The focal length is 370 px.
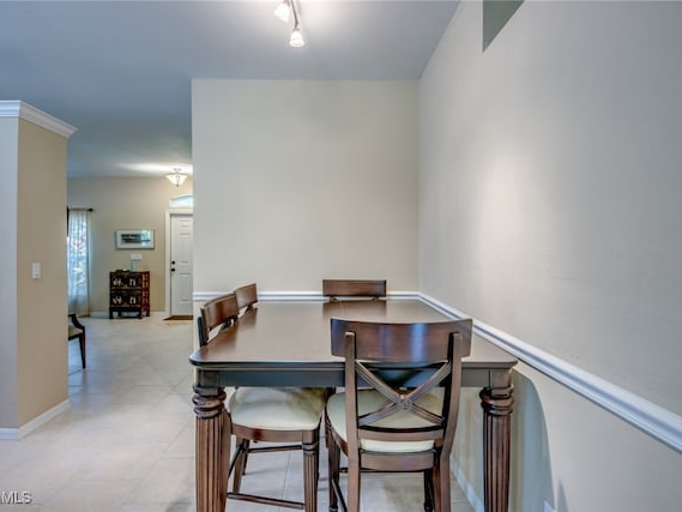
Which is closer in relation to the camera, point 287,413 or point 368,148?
point 287,413

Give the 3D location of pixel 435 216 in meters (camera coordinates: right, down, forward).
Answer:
(0.63, -0.26, 2.50)

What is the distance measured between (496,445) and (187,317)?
6450 millimetres

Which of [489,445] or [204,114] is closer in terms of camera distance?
[489,445]

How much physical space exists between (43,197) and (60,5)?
1.29m

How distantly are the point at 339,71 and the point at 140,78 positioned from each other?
1546mm

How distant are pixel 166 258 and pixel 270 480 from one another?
5.80 metres

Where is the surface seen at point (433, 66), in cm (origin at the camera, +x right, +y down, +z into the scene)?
(62, -127, 252)

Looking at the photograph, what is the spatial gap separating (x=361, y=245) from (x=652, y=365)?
7.22 ft

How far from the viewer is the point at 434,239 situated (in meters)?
2.54

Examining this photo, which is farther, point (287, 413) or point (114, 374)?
point (114, 374)

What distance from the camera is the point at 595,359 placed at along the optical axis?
102 centimetres

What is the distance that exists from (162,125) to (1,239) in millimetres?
2092

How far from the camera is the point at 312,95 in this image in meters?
2.89

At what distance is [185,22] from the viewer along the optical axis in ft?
7.01

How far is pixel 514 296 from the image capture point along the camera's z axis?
146 cm

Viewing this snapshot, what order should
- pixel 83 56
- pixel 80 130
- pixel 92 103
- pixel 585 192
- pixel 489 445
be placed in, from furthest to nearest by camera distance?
1. pixel 80 130
2. pixel 92 103
3. pixel 83 56
4. pixel 489 445
5. pixel 585 192

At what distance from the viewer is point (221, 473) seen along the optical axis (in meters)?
1.34

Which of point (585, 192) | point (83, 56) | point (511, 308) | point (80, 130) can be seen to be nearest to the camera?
point (585, 192)

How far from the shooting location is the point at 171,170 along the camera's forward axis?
20.4ft

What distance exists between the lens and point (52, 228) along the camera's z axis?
2734mm

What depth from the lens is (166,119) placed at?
12.4 feet

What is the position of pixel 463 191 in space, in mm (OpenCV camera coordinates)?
(652, -346, 2005)
